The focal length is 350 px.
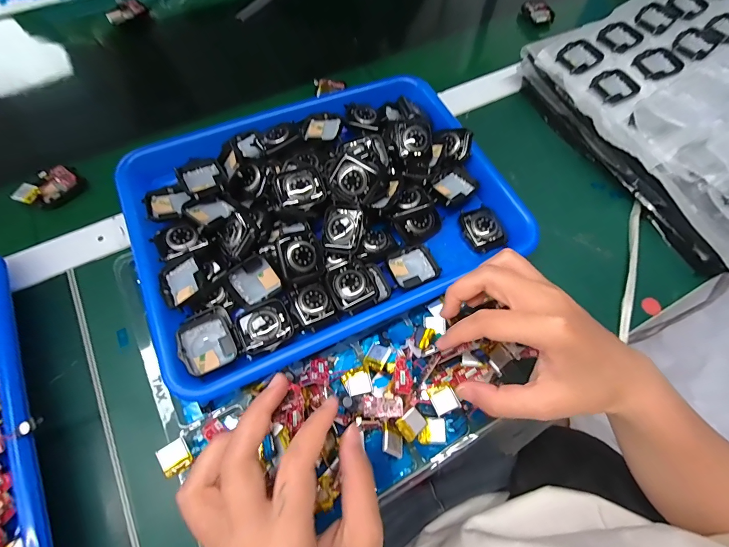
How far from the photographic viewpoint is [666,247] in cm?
34.6

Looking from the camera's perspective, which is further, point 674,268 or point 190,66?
point 190,66

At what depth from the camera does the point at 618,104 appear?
0.36 metres

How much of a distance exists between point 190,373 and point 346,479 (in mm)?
137

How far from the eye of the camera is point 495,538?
268 mm

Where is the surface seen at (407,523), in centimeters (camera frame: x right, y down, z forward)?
(4.8, 28.2, 39.2)

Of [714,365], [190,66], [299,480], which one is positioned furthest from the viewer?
[190,66]

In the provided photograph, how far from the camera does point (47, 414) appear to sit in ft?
0.84

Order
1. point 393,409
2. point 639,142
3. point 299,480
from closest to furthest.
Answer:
point 299,480
point 393,409
point 639,142

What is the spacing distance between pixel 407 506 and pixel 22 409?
1.223ft

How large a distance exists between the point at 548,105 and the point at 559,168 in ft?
0.24

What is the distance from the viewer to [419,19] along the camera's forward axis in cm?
147.5

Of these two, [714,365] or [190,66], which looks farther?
[190,66]

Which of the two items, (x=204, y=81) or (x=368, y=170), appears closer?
(x=368, y=170)

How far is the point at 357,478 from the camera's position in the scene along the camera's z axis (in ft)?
0.64

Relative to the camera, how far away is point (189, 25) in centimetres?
100.5

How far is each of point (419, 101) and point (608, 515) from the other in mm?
424

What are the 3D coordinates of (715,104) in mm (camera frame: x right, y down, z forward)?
(326, -157, 323)

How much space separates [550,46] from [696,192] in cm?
21.2

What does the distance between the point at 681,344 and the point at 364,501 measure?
0.66m

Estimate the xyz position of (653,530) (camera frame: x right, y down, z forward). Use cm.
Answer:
(19.3, 17.2, 23.2)

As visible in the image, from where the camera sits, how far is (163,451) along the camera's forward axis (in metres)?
0.25

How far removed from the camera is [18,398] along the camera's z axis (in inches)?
9.81
